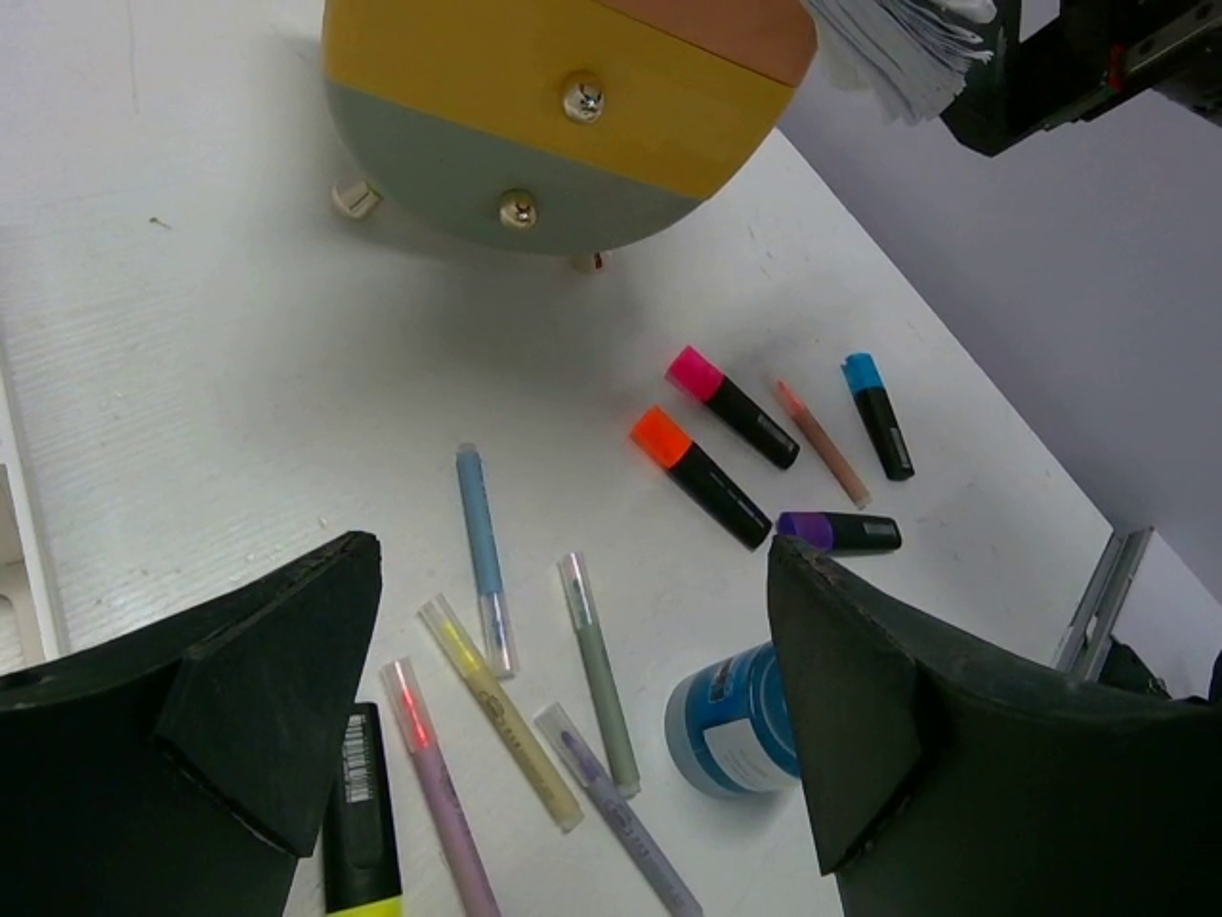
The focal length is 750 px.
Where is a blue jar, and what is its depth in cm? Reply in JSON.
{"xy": [728, 717], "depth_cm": 33.5}
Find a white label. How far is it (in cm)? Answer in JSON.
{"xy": [739, 755], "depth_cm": 33.2}
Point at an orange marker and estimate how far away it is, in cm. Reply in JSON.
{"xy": [663, 440], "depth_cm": 45.0}
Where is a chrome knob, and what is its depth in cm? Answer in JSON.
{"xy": [583, 96], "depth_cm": 35.2}
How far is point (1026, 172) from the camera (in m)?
0.662
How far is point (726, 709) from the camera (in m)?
0.337
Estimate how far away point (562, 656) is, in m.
0.368
